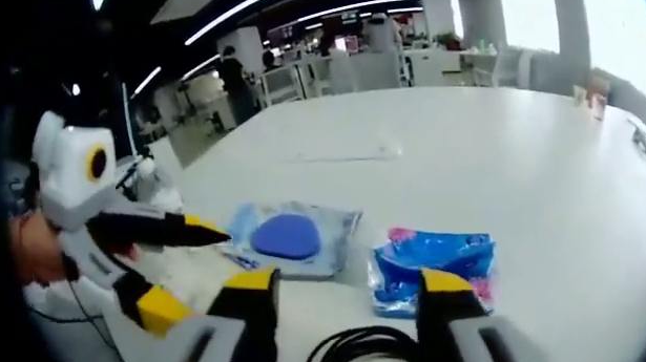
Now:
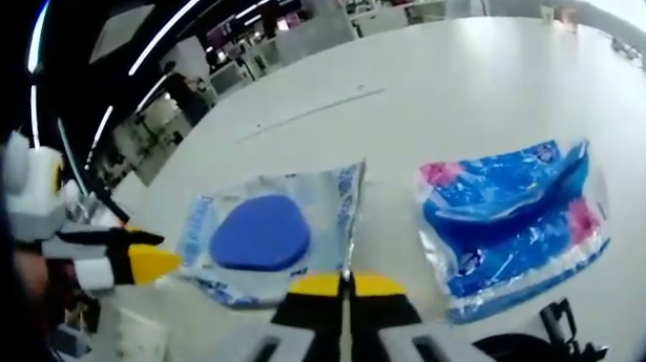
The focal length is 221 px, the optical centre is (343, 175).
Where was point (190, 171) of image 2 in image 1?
[235, 170]
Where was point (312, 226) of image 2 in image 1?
[322, 240]
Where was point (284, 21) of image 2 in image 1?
[342, 39]
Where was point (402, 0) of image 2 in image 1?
[457, 46]
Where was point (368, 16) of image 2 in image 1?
[421, 55]
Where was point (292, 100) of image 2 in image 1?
[330, 139]
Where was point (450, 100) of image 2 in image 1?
[438, 181]
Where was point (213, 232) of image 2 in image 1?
[254, 229]
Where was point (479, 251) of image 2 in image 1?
[400, 283]
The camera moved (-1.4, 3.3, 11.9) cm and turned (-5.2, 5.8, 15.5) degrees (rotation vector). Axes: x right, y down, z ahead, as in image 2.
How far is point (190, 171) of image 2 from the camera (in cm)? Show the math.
In image 1: (235, 170)
Lens distortion: too large to triangulate
Depth ≈ 39.4 cm
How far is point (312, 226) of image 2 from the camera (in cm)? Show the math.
In image 1: (322, 240)
Lens distortion: small
With the camera's turn undone = (322, 240) rotated by (5.2, -5.8, -15.5) degrees = (316, 226)
Parallax in x = 316 - 312 = 4 px, too small to triangulate
Depth ≈ 16.5 cm
